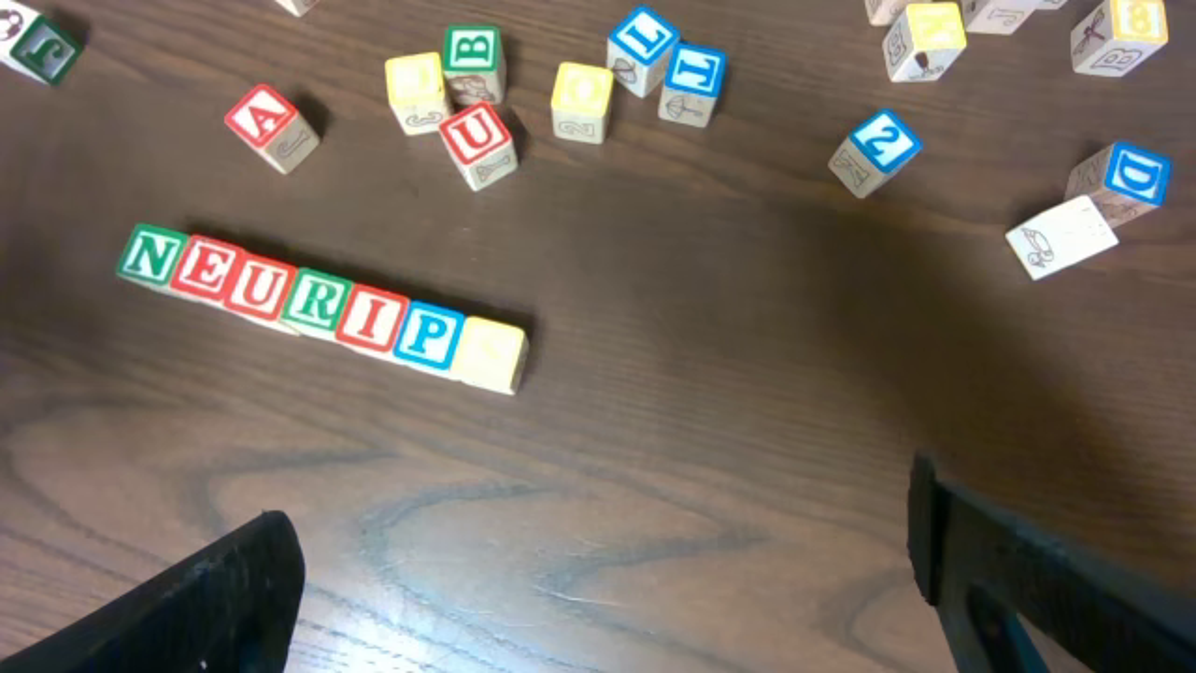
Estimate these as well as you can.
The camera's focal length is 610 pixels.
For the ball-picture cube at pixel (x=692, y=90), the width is 2.9 cm.
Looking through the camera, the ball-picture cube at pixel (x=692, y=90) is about 32.6 cm away.
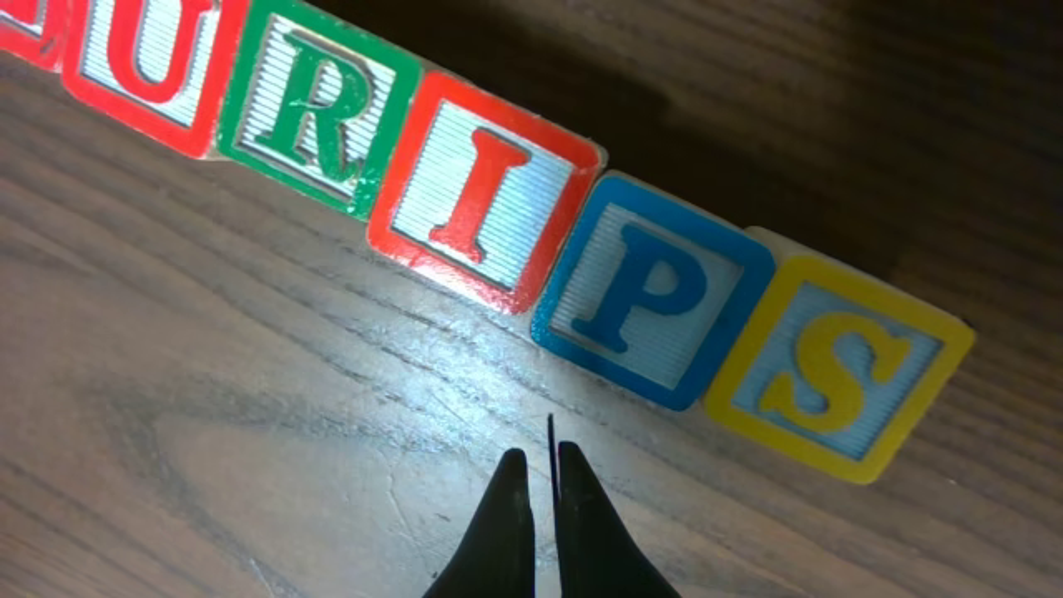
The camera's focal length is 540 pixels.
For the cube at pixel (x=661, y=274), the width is 2.9 cm.
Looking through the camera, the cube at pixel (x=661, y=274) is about 8.2 cm away.
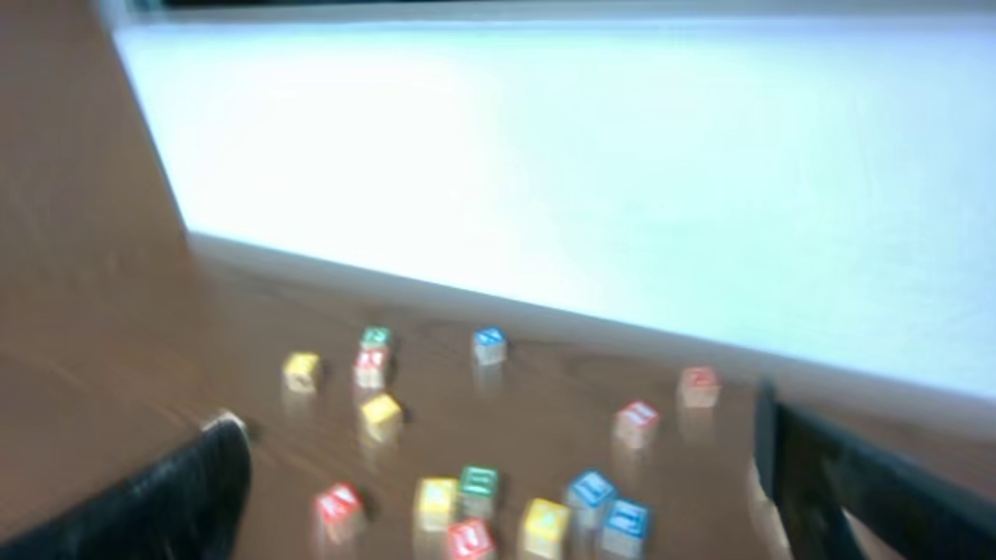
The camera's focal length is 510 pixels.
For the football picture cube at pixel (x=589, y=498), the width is 3.4 cm.
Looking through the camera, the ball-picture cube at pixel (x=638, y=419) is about 48.2 cm away.
